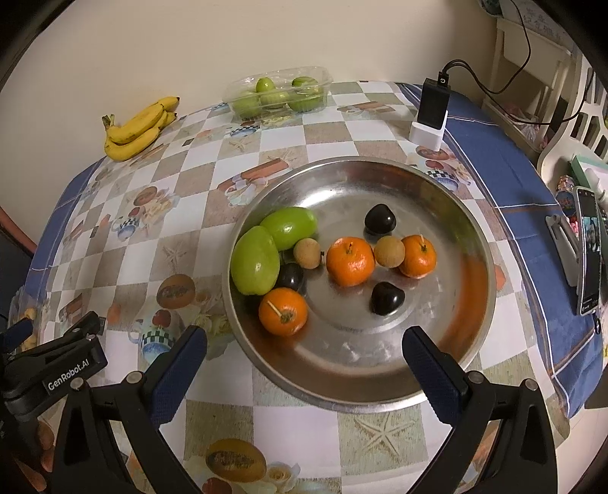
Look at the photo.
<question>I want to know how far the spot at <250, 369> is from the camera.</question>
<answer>Somewhere near 17.6 cm.</answer>
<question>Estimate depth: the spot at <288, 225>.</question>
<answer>Around 20.0 cm.</answer>
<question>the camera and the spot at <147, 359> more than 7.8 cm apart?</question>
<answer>Yes</answer>
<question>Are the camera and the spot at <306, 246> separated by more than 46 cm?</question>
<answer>No</answer>
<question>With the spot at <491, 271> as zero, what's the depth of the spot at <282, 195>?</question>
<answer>7.7 cm farther.</answer>
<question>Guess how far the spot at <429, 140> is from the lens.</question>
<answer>26.1 cm.</answer>
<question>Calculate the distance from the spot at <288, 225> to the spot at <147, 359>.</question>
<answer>Straight line: 19.8 cm.</answer>
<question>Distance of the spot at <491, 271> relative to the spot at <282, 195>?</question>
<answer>They're about 21.0 cm apart.</answer>
